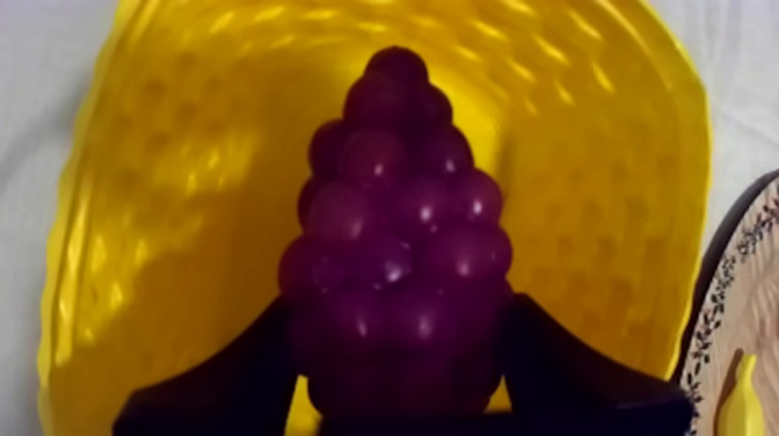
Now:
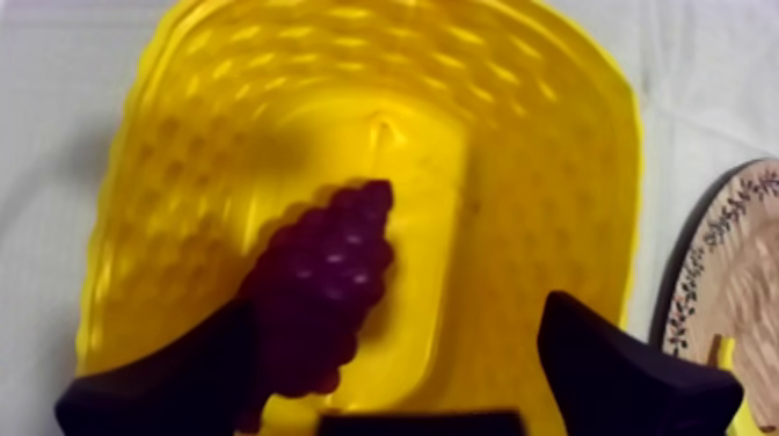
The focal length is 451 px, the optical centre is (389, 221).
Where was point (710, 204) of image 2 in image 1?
[746, 210]
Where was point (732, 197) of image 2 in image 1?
[767, 204]
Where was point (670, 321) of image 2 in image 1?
[696, 335]
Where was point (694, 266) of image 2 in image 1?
[725, 276]
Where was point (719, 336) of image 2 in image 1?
[740, 351]
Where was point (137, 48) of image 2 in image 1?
out of view
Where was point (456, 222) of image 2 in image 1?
hidden
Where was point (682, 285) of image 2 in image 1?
[711, 297]
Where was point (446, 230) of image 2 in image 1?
hidden
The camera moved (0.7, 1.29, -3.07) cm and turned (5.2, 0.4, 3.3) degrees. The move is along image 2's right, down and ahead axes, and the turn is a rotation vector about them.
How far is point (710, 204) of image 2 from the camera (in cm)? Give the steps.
Same point in image 1: (746, 210)
Lens distortion: too large to triangulate
Estimated depth: about 26.7 cm
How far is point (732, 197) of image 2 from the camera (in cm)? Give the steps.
Same point in image 1: (767, 204)
Lens distortion: too large to triangulate
Estimated depth: about 26.9 cm
